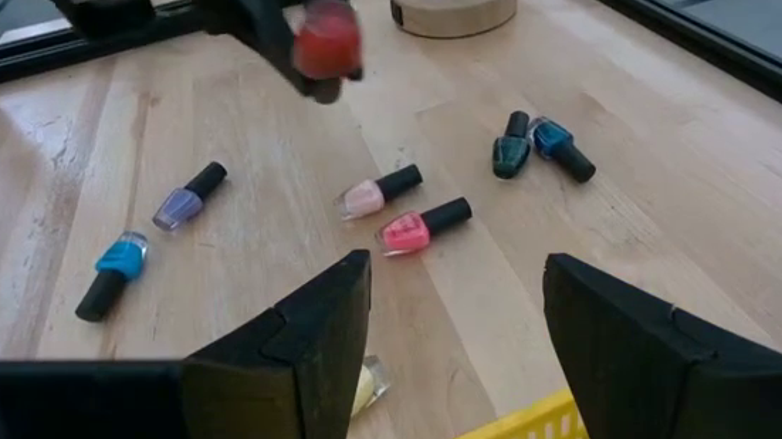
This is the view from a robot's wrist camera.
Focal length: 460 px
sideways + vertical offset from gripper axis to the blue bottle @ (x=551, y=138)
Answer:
Aligning the claw with the blue bottle @ (x=551, y=138) in the tool frame takes 9.0 cm to the right and 2.5 cm down.
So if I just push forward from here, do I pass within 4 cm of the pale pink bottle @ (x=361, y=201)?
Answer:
No.
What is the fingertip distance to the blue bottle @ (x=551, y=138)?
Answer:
24.2 cm, roughly.
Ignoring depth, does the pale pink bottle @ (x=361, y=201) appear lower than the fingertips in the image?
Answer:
No.
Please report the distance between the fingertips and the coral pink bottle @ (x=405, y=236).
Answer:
Around 17.2 cm, I'd say.
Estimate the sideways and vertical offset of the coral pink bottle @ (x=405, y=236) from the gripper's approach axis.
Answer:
Shift 1.4 cm to the left and 7.0 cm down.
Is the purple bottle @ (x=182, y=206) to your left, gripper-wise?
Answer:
Yes.
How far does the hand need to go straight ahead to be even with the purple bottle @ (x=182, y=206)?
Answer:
Approximately 20.2 cm.
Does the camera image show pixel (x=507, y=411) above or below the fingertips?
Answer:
Pixel (x=507, y=411) appears below the fingertips in the camera image.
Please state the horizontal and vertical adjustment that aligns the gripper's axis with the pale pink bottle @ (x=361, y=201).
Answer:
The alignment correction needed for the pale pink bottle @ (x=361, y=201) in gripper coordinates is 4.4 cm to the left and 5.9 cm down.
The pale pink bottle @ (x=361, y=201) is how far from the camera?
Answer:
Looks like 30.7 cm.
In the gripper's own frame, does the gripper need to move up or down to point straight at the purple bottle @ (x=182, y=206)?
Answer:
For pointing at the purple bottle @ (x=182, y=206), the required vertical shift in the gripper frame is down.
